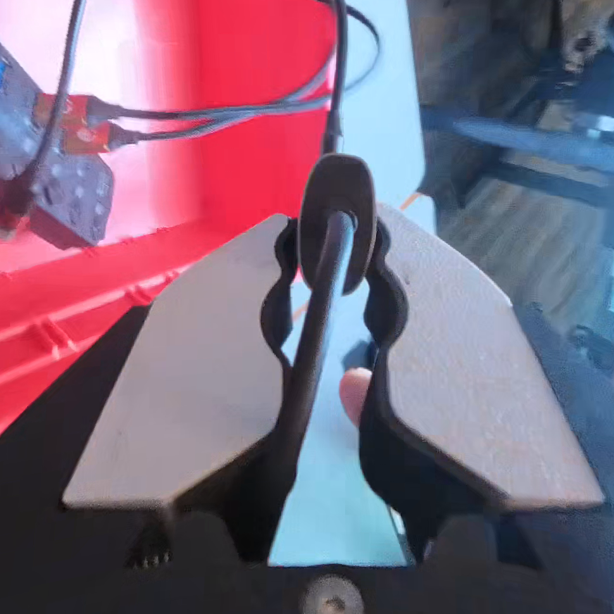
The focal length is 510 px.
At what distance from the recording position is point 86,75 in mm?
261

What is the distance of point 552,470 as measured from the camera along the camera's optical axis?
68 mm

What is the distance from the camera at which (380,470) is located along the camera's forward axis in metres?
0.077

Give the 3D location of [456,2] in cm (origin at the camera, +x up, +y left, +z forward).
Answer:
(104.8, -51.5, 159.8)

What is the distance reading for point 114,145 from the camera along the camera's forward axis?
0.220m

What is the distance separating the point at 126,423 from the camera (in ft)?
0.251

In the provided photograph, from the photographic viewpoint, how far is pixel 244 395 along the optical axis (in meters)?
0.079

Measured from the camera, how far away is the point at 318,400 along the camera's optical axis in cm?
56.8

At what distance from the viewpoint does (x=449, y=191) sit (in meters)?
2.106

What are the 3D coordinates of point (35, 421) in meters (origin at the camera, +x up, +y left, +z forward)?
(-0.015, 0.038, 0.078)

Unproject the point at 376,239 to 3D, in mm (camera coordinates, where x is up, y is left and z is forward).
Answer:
(16, -16, 113)

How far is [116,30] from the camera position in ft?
0.856
